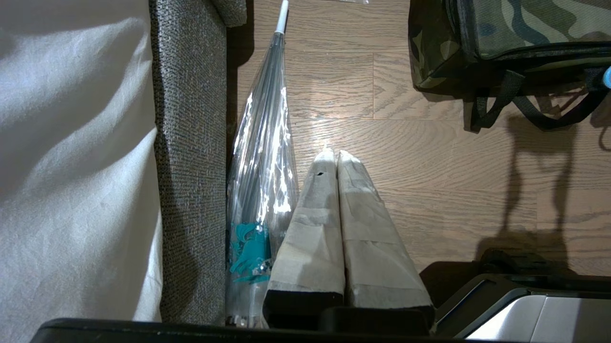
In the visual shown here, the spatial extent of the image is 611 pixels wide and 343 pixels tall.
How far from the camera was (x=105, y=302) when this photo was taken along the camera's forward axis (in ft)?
0.613

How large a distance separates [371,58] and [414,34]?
0.292 ft

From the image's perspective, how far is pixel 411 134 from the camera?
590 millimetres

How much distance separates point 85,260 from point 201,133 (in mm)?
215

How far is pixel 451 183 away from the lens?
58.6 cm

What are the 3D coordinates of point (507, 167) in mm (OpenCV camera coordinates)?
(386, -15, 585)

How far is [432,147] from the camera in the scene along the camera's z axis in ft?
1.931

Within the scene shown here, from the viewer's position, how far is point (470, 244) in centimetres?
58.3

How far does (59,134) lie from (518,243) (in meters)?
0.696

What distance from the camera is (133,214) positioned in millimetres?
222

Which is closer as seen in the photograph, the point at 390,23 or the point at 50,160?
the point at 50,160

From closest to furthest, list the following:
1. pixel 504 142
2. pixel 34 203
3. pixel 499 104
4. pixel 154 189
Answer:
pixel 34 203 < pixel 154 189 < pixel 499 104 < pixel 504 142

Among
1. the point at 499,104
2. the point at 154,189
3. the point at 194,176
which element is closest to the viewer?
the point at 154,189

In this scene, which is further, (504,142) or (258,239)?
(504,142)

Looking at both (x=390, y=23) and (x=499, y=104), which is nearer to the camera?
(x=499, y=104)

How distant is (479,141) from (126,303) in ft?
2.005

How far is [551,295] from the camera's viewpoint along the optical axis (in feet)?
1.080

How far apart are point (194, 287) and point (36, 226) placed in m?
0.218

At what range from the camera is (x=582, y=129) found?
0.585m

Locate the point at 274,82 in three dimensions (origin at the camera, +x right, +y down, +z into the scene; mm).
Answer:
(-57, -173, 574)

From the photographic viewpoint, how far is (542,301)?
328 millimetres

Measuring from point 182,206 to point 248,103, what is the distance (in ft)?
1.016

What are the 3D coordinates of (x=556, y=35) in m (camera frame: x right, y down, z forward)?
(0.345, -0.192, 0.421)
